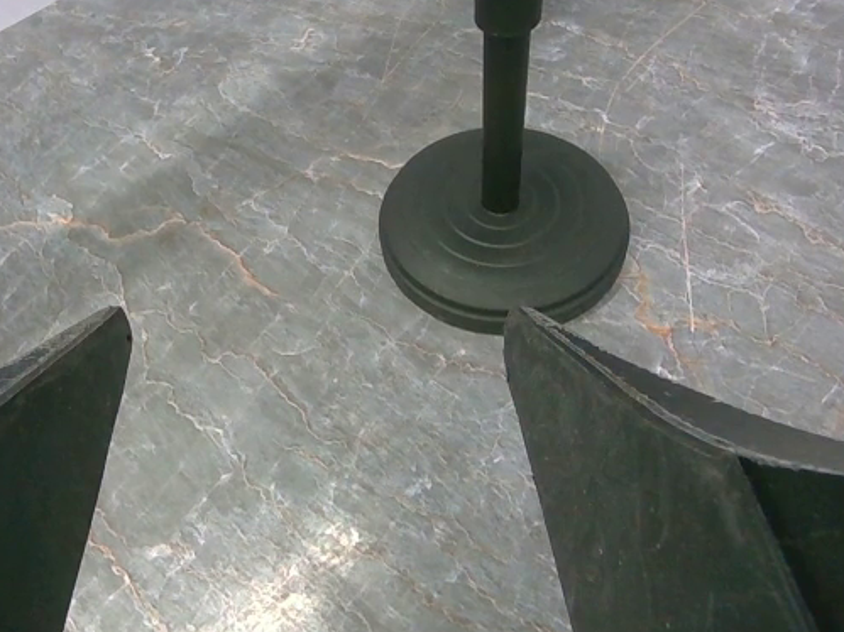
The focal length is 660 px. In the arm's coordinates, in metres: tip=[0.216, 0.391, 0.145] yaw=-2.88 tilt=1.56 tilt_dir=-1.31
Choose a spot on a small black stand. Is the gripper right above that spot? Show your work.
Small black stand: at (503, 218)
Going straight down, the gripper lands at: (378, 508)
Offset right in the picture ≈ 0.065 m
Offset up in the picture ≈ 0.114 m
Picture right, in the arm's axes = (cos(yaw), sin(yaw)) = (cos(-2.88), sin(-2.88)) = (-0.966, -0.259)
Picture up, in the arm's axes = (-sin(yaw), cos(yaw)) = (0.259, -0.966)
Move = offset right × picture right + offset up × picture up = 0.065 × (-0.966, -0.259) + 0.114 × (0.259, -0.966) = (-0.033, -0.127) m
New position = tip + move = (0.216, 0.391) + (-0.033, -0.127) = (0.183, 0.264) m
Length of the move = √((-0.033)² + (-0.127)²) = 0.131 m
Lined up (within 0.02 m)? 0.131 ≥ 0.02, so no
